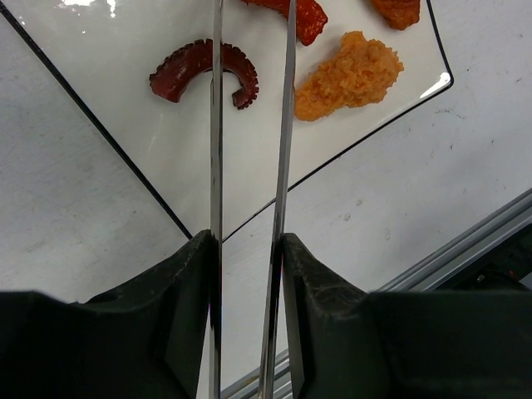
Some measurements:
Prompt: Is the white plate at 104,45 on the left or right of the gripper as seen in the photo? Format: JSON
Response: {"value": "left"}

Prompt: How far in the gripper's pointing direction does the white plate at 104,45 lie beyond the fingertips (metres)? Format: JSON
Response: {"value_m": 0.087}

